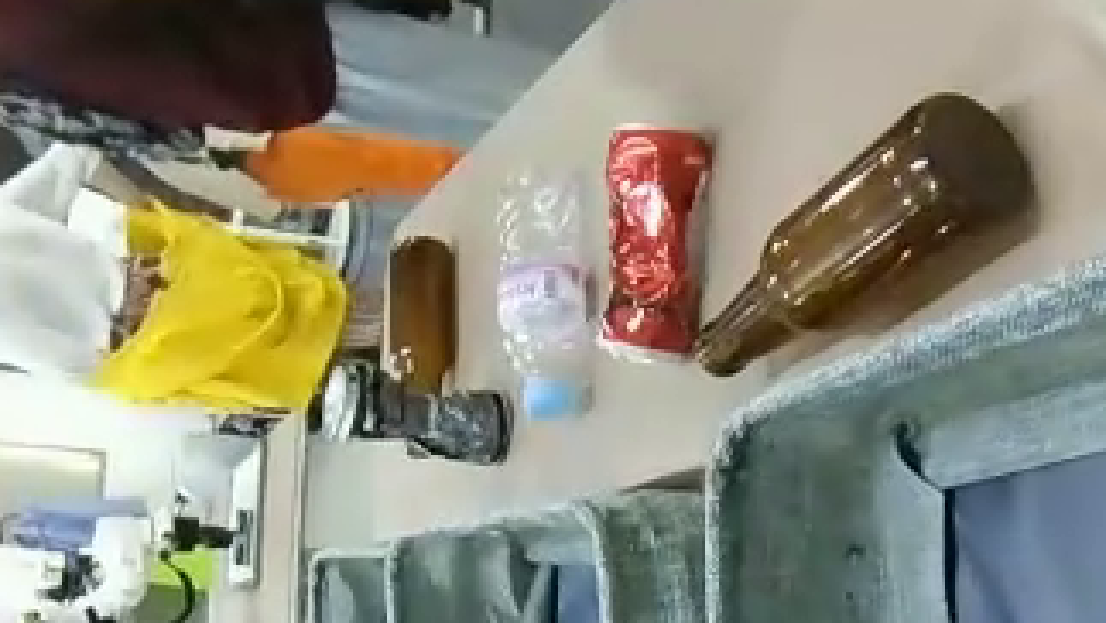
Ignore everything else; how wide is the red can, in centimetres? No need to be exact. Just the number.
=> 5
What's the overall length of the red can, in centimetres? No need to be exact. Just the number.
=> 12
